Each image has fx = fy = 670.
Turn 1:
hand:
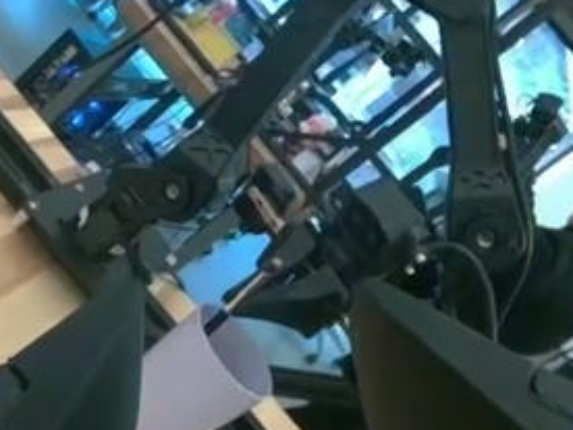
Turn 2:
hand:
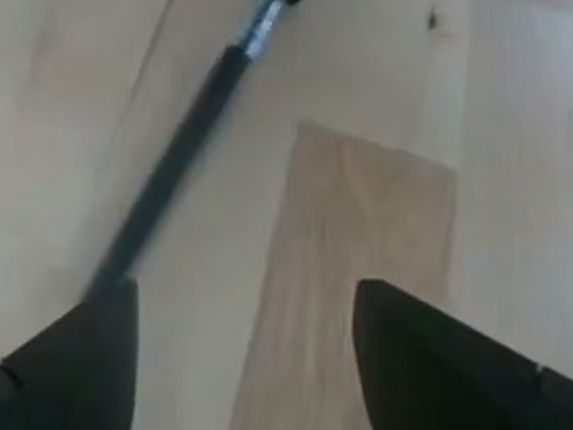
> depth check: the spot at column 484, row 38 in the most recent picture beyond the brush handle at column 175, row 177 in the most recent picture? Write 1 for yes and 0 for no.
1
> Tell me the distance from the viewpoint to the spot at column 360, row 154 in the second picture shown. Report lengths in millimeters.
Estimated at 182 millimetres.
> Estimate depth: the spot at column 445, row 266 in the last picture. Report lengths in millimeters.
Its depth is about 178 millimetres.
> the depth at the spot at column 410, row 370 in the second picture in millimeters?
About 90 millimetres from the camera.
